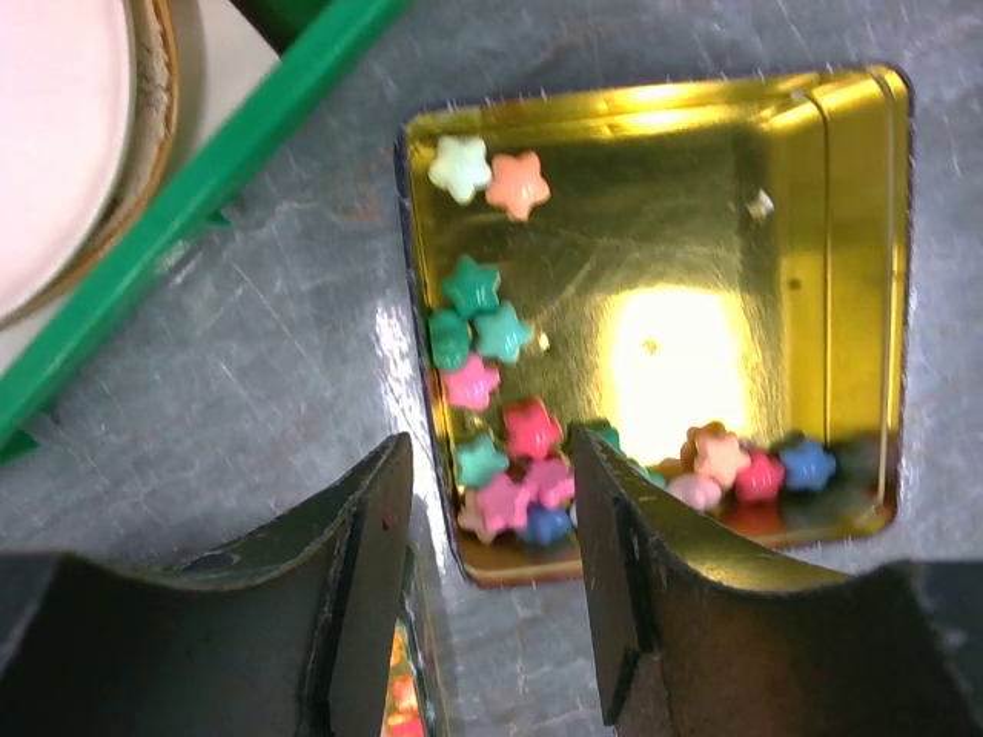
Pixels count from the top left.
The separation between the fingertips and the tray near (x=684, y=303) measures 0.139 m.
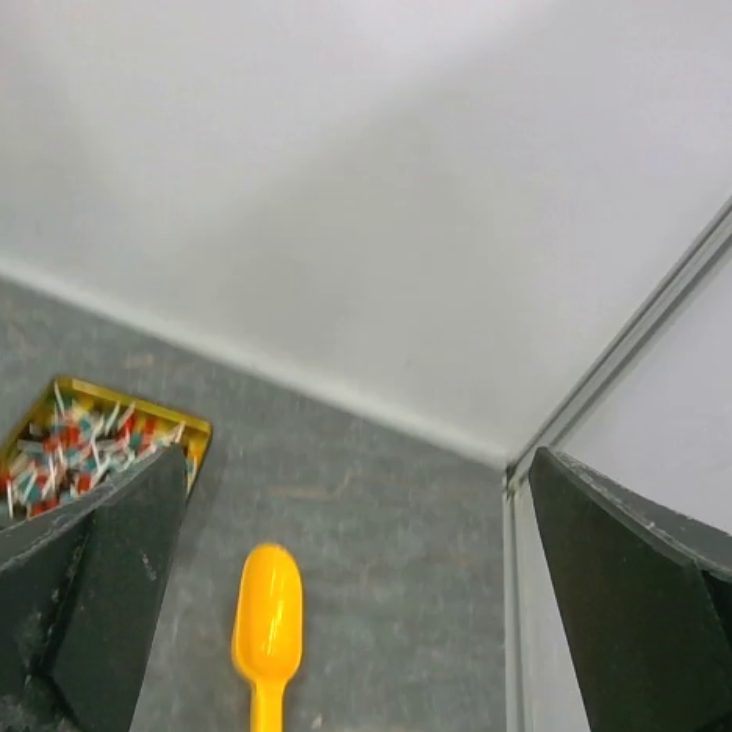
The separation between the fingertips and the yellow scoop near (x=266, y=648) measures 0.425 m.
